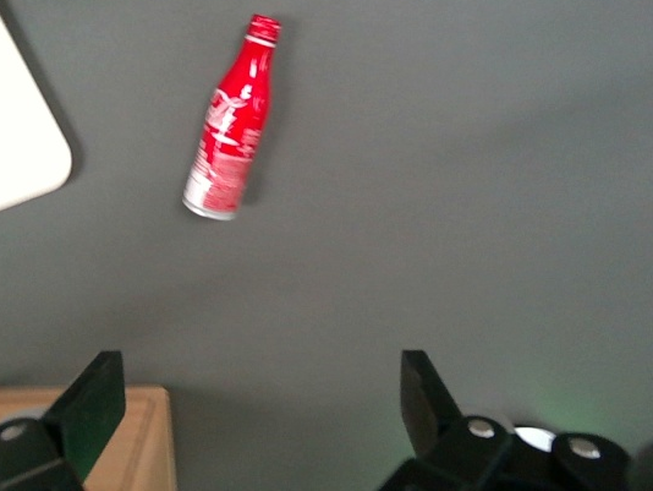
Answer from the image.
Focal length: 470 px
(1) Judging by the image, how wide do you think the bottle is?
Solution: 5.1 cm
(2) how long the bottle in real life
Solution: 19.1 cm
